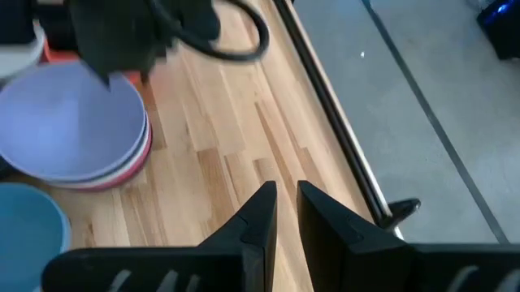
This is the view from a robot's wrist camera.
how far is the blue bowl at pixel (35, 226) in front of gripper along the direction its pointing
20.2 centimetres.

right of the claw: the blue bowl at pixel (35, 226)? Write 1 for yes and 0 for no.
0

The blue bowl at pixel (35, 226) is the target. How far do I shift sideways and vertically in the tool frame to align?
Left by 33.0 centimetres, down by 17.5 centimetres.

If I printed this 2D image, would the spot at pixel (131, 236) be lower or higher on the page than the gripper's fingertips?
Lower.

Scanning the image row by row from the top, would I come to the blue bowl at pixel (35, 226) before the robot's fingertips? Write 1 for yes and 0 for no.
0.

